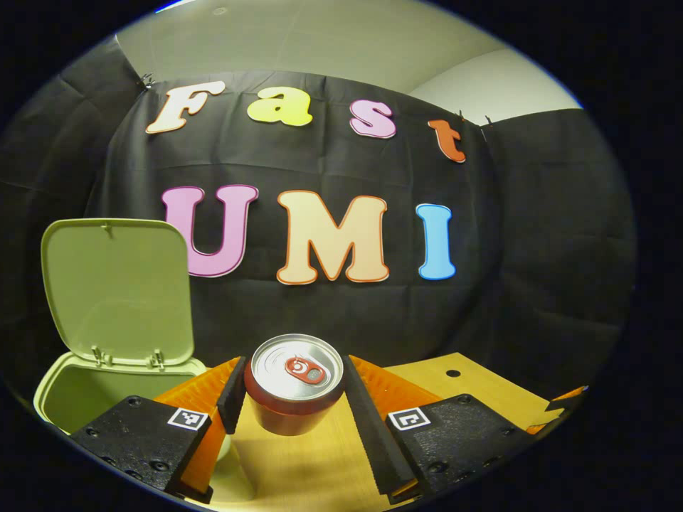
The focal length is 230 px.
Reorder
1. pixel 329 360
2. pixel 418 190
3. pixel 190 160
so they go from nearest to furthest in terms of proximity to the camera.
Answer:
1. pixel 329 360
2. pixel 190 160
3. pixel 418 190

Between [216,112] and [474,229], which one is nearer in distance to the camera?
[216,112]

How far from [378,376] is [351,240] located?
1.772ft

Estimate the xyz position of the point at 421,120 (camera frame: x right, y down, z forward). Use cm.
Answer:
(35.7, -61.1, 71.6)

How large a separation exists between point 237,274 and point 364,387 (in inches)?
21.46

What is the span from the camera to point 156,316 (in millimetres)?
168

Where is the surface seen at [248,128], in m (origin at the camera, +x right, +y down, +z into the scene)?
(-0.267, -0.459, 0.554)

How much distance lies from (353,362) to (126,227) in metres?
0.235

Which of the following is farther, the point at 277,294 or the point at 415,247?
the point at 415,247

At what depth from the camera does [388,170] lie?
0.673m

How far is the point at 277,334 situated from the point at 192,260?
344 mm

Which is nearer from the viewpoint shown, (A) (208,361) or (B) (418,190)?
(A) (208,361)

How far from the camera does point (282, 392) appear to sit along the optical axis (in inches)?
3.70

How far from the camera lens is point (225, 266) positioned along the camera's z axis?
544 millimetres

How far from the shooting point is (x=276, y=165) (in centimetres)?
57.8

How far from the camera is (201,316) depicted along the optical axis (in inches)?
20.93

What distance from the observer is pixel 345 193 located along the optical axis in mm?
636

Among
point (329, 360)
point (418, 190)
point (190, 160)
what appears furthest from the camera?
point (418, 190)

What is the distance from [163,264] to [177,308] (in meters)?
0.057

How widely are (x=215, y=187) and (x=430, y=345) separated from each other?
2.969 feet

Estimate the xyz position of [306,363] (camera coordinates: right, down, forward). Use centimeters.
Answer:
(-1.7, 6.9, 11.3)

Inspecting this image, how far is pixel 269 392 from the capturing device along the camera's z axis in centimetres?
9.2

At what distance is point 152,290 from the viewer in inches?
6.43
